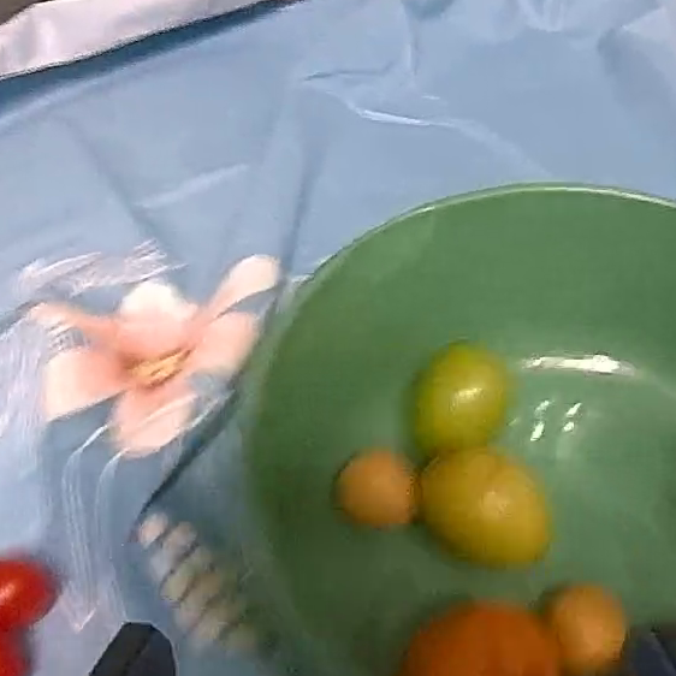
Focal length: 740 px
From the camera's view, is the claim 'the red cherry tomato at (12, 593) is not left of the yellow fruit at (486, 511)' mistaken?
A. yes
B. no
A
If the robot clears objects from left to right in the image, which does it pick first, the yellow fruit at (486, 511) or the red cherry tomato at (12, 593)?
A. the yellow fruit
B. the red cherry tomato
B
